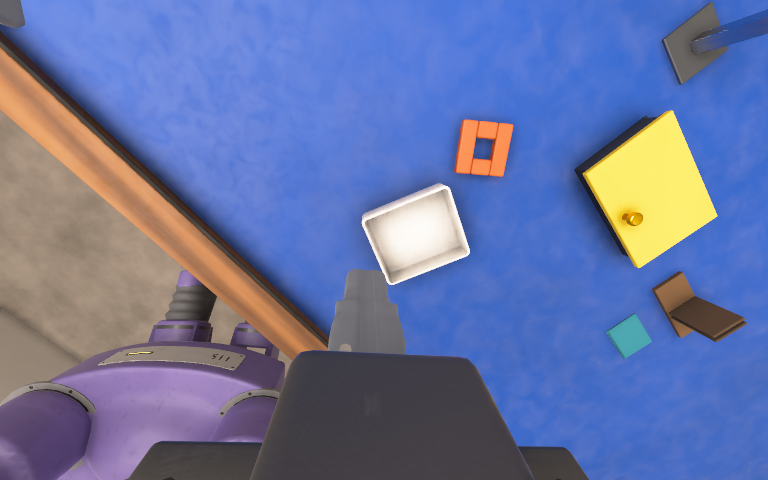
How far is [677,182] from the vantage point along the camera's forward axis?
40.2 cm

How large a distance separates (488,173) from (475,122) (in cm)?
7.3

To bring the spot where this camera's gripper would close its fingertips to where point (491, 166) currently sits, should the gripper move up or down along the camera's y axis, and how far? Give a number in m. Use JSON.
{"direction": "up", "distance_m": 0.131}

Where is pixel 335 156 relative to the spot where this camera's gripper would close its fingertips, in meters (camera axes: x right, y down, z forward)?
(-0.058, -0.143, 0.236)

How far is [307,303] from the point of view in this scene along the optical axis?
467 mm

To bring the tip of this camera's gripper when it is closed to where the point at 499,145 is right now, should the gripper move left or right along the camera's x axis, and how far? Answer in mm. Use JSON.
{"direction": "right", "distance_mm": 173}

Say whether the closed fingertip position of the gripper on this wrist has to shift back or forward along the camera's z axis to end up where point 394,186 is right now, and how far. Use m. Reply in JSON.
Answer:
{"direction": "forward", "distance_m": 0.253}

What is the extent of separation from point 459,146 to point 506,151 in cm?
6.8

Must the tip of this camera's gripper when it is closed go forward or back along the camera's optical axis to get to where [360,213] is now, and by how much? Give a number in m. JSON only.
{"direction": "forward", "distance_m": 0.262}

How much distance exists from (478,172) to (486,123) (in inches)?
2.59

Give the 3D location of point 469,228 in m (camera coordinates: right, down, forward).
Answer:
(0.134, -0.018, 0.446)

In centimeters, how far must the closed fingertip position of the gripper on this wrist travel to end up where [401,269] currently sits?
28.9

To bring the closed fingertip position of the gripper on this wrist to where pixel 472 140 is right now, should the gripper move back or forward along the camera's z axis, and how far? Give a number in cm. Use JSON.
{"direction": "forward", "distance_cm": 22.9}

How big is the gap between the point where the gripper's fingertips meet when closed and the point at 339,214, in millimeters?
274

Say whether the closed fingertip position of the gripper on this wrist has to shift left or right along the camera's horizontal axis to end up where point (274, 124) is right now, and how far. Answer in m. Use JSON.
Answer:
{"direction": "left", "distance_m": 0.137}

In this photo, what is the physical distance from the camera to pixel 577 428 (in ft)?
1.936

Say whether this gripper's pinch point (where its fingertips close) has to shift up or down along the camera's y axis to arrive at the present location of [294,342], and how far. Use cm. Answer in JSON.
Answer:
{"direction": "down", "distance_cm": 13.9}

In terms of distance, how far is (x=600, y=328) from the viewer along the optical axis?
1.702 feet

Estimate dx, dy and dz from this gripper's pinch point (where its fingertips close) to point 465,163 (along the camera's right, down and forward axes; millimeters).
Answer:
(127, -134, 238)

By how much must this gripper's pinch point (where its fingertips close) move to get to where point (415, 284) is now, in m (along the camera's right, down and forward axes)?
(0.063, 0.048, 0.303)
